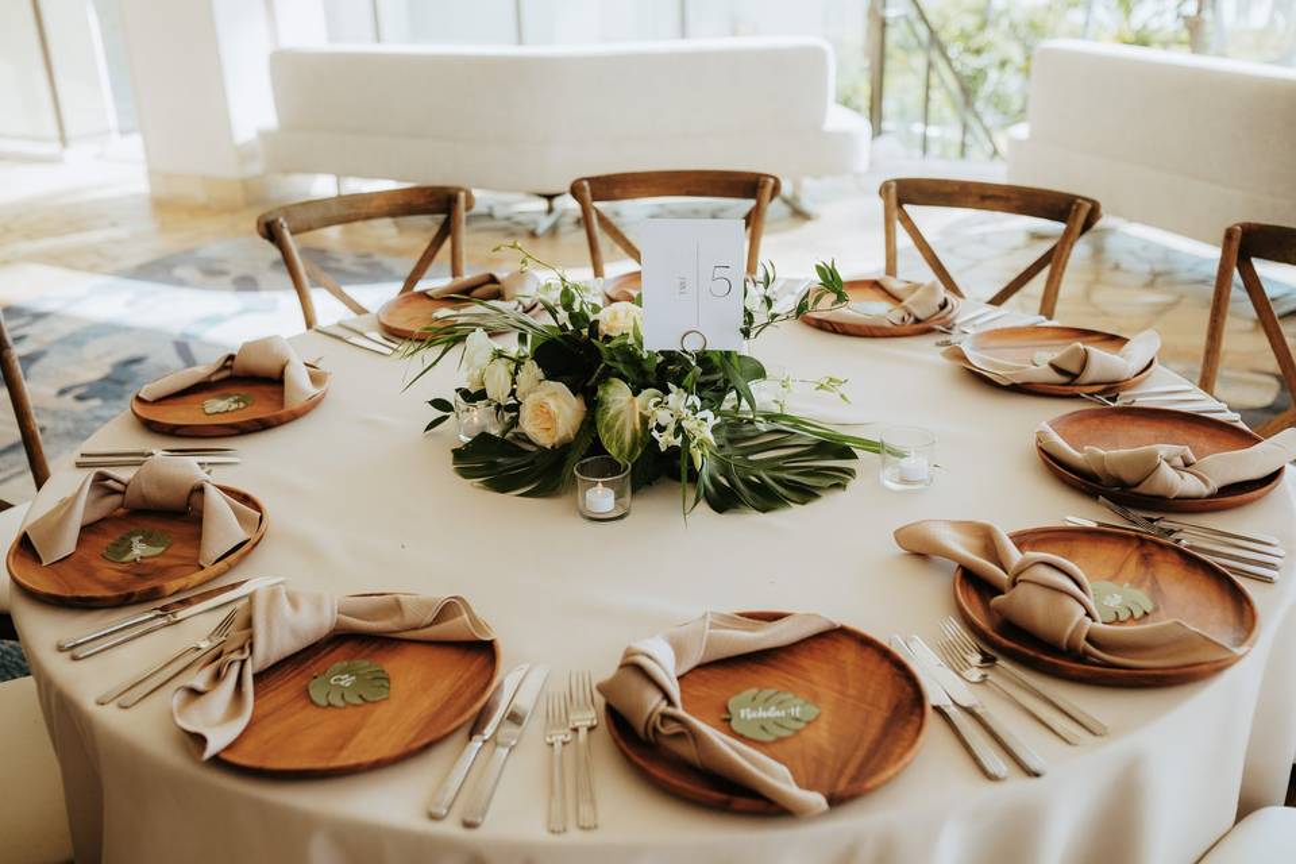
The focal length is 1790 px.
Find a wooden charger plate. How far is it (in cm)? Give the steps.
Pixel: (818, 749)
Opposite edges: (621, 749), (924, 698)
Span in the image = sqrt((924 - 621)^2 + (749 - 698)^2) = 307 px
True span: about 28.8 cm
Distance from the camera = focal length * true span / span in the image = 1790 * 28.8 / 307 = 167.9 cm
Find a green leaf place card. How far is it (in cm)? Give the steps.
Pixel: (768, 714)
Opposite edges: (725, 714), (818, 713)
Span in the image = sqrt((818 - 725)^2 + (714 - 713)^2) = 93 px
True span: about 8.8 cm
Distance from the camera = focal length * true span / span in the image = 1790 * 8.8 / 93 = 169.4 cm
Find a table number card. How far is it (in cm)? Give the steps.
Pixel: (693, 284)
Opposite edges: (693, 219), (693, 350)
Span in the image = 350 - 219 = 131 px
True span: about 15.3 cm
Distance from the camera = focal length * true span / span in the image = 1790 * 15.3 / 131 = 209.1 cm
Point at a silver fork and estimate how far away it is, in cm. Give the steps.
Pixel: (1017, 677)
Opposite edges: (941, 627), (1106, 733)
Span in the image = sqrt((1106 - 941)^2 + (733 - 627)^2) = 196 px
True span: about 19.5 cm
Distance from the camera = focal length * true span / span in the image = 1790 * 19.5 / 196 = 178.1 cm
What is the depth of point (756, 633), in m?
1.764
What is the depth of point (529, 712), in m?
1.709
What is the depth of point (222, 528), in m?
1.978
